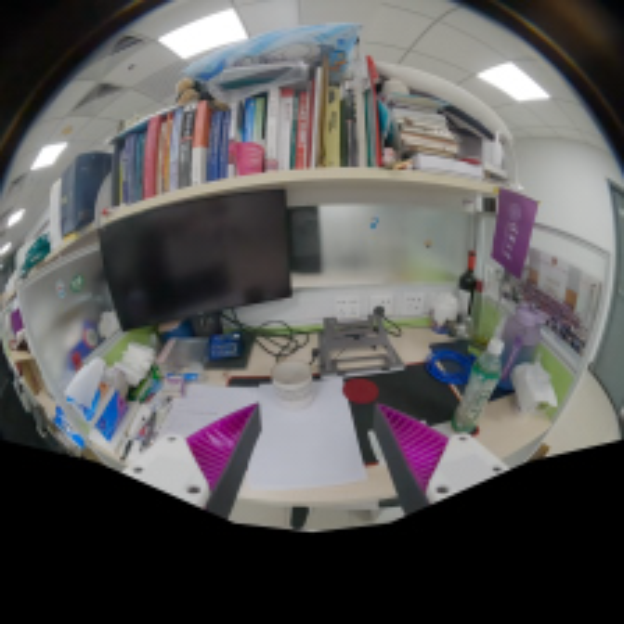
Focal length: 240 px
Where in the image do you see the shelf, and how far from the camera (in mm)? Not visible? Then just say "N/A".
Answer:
(x=266, y=179), 427 mm
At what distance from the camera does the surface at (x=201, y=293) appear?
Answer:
~636 mm.
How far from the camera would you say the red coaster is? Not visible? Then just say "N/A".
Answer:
~525 mm.
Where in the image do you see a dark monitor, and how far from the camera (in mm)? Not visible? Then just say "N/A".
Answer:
(x=190, y=257), 583 mm
